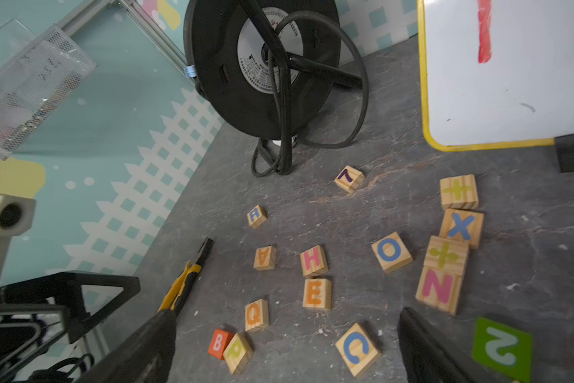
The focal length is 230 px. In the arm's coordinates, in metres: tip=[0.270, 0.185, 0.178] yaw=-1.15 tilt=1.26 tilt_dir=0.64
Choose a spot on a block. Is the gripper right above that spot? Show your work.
Block: at (354, 346)
Where the gripper would land: (396, 374)
Offset right in the picture ~ -0.029 m
Offset up in the picture ~ 0.021 m
Picture right, in the arm's axes = (cos(yaw), sin(yaw)) = (cos(-1.15), sin(-1.15)) = (0.408, -0.913)
Picture up, in the arm's axes = (-sin(yaw), cos(yaw)) = (0.913, 0.408)
Move = offset right * picture right + offset up * picture up = -0.029 * (0.408, -0.913) + 0.021 * (0.913, 0.408) = (0.007, 0.035) m
New position = tip + move = (0.270, 0.185) + (0.007, 0.035) = (0.277, 0.220) m
Distance to move = sqrt(0.007**2 + 0.035**2) = 0.036 m
Lined up (within 0.02 m)? 0.036 >= 0.02, so no
